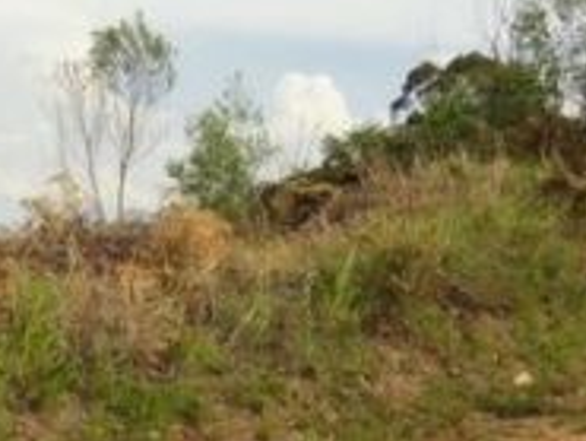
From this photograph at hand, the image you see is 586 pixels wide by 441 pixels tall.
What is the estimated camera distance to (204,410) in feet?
23.8

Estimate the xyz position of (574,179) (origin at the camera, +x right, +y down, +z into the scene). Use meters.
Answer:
(2.35, -0.33, 13.15)

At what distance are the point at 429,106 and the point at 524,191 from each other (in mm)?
7592

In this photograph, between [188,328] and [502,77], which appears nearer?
[188,328]

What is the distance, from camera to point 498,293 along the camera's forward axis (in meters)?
10.1

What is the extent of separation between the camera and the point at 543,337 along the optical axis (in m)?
9.83

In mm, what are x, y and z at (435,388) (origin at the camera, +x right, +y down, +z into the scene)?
(790, 940, 8554)

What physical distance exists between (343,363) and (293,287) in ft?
2.87

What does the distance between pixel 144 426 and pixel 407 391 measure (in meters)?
1.97

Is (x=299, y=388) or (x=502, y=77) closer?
(x=299, y=388)

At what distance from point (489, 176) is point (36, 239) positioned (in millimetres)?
4995

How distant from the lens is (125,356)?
7.43 metres

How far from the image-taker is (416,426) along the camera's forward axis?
7877mm

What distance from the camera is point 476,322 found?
965 centimetres

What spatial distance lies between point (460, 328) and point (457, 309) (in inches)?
9.9

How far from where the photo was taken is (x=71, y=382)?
7045 mm

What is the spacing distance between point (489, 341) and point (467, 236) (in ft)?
4.93

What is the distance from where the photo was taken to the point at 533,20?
79.1ft

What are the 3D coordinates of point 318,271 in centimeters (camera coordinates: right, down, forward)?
(15, 31, 931)

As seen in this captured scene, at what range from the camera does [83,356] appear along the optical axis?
7272 millimetres
